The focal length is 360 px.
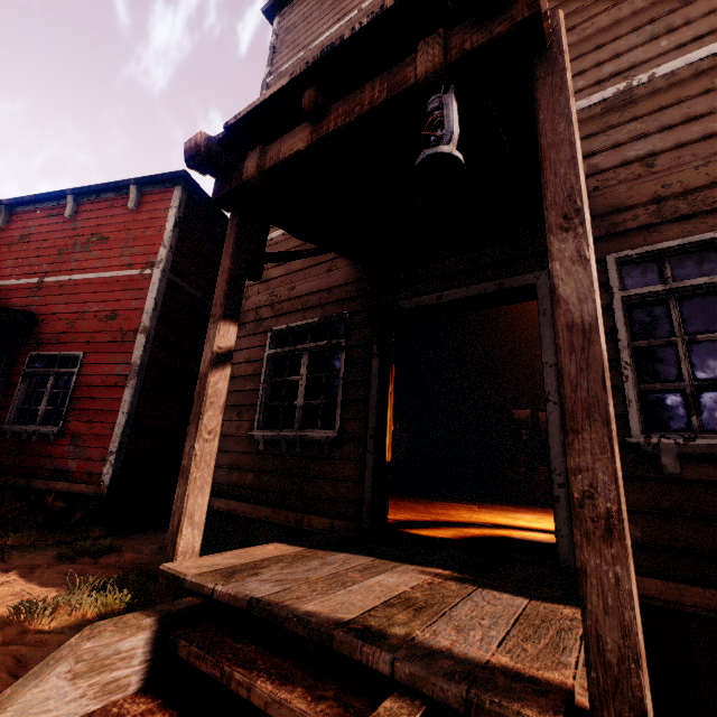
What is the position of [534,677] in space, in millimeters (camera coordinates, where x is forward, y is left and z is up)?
(1155, -569, -1027)

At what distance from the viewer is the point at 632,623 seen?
3.22 ft

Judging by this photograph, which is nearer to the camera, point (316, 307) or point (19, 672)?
point (19, 672)

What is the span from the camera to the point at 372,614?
150 centimetres

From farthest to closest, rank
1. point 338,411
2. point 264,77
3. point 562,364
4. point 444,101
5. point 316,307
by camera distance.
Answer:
1. point 264,77
2. point 316,307
3. point 338,411
4. point 444,101
5. point 562,364

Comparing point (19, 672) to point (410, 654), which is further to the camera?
point (19, 672)

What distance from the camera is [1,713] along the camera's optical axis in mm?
1146

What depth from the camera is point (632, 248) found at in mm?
2859

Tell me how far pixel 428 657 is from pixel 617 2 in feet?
18.1

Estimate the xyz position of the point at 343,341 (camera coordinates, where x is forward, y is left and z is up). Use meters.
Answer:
(4.27, 0.18, 0.21)

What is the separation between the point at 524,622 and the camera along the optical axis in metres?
1.57

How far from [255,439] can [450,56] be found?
429cm

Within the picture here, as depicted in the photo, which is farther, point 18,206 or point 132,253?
point 18,206

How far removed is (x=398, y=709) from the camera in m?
1.06

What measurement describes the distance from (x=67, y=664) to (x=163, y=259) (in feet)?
23.2

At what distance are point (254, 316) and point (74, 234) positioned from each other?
5725 mm

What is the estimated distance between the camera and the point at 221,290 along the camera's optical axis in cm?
266

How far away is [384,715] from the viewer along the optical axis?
3.39 feet

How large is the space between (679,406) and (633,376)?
345 mm

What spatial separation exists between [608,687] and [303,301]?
4.54 m

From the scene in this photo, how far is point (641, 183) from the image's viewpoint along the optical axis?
295cm

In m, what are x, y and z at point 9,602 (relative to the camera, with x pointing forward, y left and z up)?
(3.10, 3.02, -2.11)

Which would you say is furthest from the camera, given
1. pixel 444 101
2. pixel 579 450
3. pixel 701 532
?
pixel 701 532
